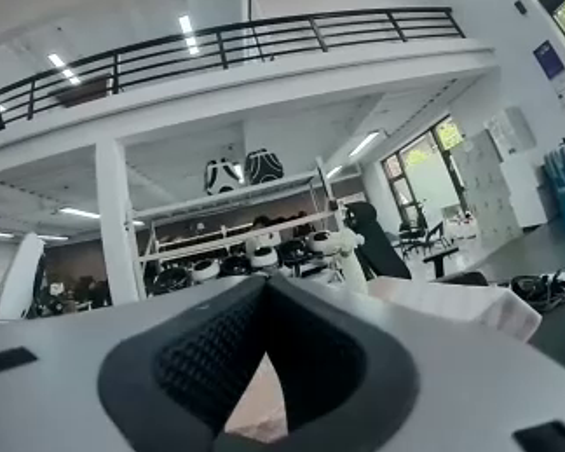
(1) Could you estimate how much farther point column 208, row 149 is from the camera than point column 405, row 61 in metres? Roughly is fine.
Solution: 1.2 m.
(2) Identify whichever of point column 164, row 199 and point column 245, row 267 lies farther from the camera.
Solution: Point column 164, row 199.
(3) depth from camera for point column 394, row 9
Give it in metres. Roughly is fine.
Solution: 2.8 m.
(4) Looking at this photo, what's the depth of point column 72, row 51 in metres? Roughly is fine.
Solution: 4.1 m.
(5) Is point column 447, row 157 nearer than 7 m to the camera or not?
Solution: Yep.
